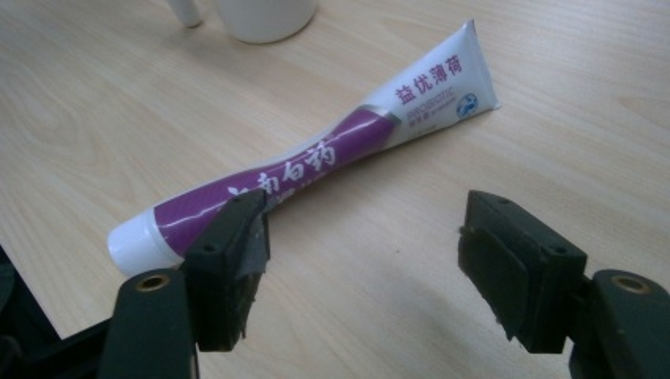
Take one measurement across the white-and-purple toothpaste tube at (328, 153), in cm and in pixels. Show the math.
Physical size ≈ 18.9 cm
Edges: (125, 273), (483, 63)
Apparent size = √((483 − 125)² + (273 − 63)²) = 415 px
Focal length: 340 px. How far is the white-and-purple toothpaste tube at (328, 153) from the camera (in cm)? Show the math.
Distance from the camera = focal length × physical size / apparent size = 340 × 18.9 / 415 = 15.5 cm
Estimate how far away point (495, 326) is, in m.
0.13
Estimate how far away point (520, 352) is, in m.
0.13
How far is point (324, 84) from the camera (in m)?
0.21
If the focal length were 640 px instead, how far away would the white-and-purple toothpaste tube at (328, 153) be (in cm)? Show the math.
Distance from the camera = focal length × physical size / apparent size = 640 × 18.9 / 415 = 29.1 cm
